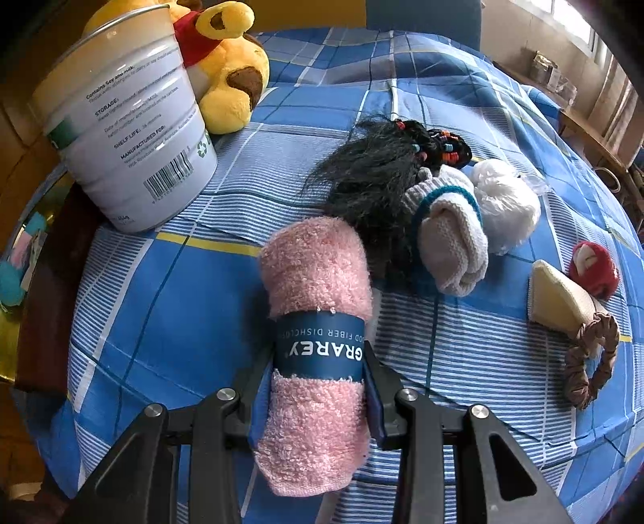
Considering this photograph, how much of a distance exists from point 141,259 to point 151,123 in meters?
0.100

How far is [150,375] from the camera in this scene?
116 millimetres

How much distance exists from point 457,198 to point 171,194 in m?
0.188

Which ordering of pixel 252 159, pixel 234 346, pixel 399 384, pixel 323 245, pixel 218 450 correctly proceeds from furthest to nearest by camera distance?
pixel 252 159 → pixel 234 346 → pixel 323 245 → pixel 399 384 → pixel 218 450

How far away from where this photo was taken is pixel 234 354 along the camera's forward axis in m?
0.123

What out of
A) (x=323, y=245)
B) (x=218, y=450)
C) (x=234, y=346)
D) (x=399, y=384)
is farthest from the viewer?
(x=234, y=346)

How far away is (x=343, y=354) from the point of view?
0.092 meters

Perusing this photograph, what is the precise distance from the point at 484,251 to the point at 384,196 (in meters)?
0.058

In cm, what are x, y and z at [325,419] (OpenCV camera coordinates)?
(0.3, 5.0, 8.0)

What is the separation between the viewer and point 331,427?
0.079m

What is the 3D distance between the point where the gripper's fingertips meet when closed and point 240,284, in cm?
5.8

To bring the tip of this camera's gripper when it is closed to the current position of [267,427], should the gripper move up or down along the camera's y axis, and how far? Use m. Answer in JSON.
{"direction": "down", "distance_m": 0.020}

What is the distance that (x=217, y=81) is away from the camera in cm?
16.2

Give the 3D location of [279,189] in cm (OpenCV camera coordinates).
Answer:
(-2.7, -6.8, 17.4)

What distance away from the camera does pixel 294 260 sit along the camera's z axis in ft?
0.343

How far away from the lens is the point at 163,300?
5.45 inches

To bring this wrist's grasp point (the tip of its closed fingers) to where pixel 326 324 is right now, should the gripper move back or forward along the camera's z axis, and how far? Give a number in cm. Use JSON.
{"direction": "back", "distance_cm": 3.4}

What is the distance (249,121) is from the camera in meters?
0.222

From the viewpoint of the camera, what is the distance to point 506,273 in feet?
0.445

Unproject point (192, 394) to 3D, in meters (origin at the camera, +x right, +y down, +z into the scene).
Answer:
(-0.068, 0.061, 0.113)

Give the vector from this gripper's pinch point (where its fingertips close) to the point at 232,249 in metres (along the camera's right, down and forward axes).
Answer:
(-0.055, -0.057, 0.023)

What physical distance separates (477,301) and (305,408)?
119 mm

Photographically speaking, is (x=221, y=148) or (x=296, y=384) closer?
(x=296, y=384)

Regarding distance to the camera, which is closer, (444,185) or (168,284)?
(444,185)

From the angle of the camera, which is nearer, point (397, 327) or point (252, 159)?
point (397, 327)

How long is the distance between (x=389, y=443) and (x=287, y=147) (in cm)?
22.2
